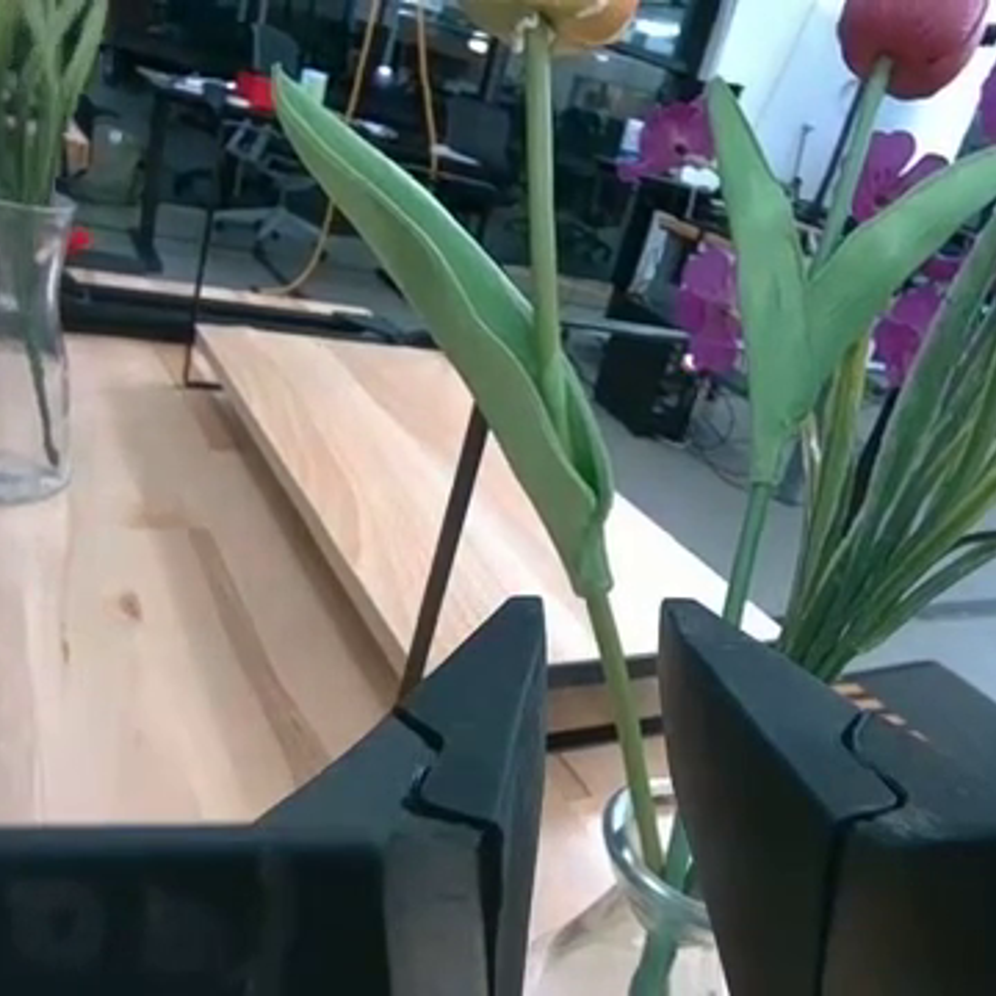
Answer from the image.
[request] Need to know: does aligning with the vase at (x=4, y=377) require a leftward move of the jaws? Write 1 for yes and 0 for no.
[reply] 1
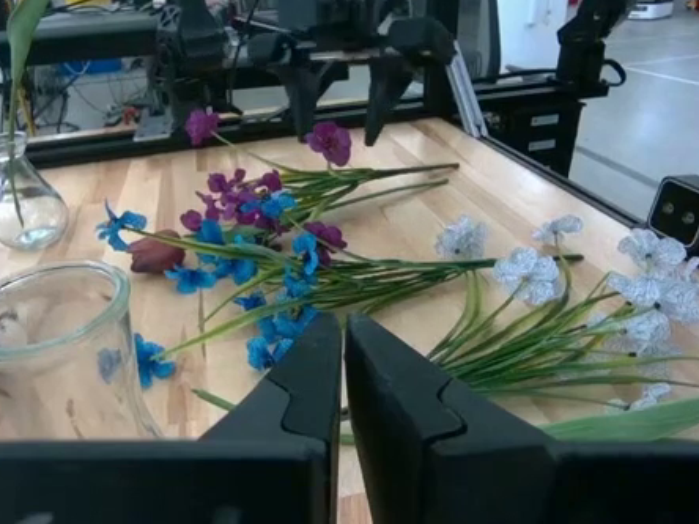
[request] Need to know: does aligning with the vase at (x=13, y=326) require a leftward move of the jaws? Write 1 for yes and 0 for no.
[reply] 1
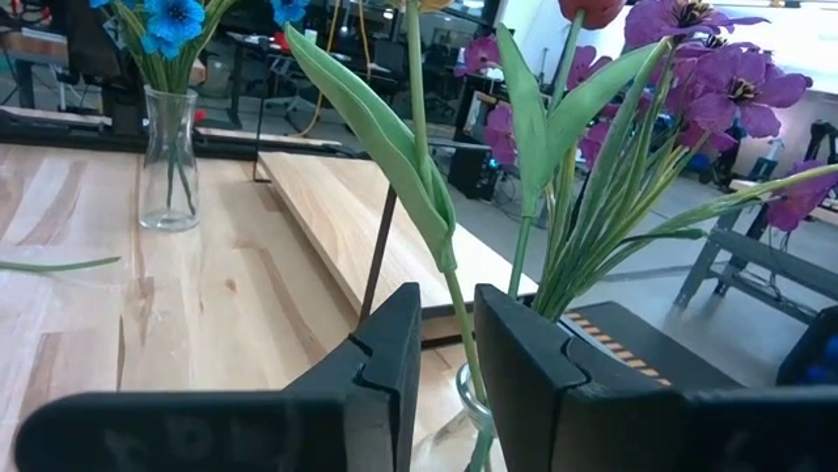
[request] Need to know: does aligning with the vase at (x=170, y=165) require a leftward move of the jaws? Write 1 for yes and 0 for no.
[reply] 1
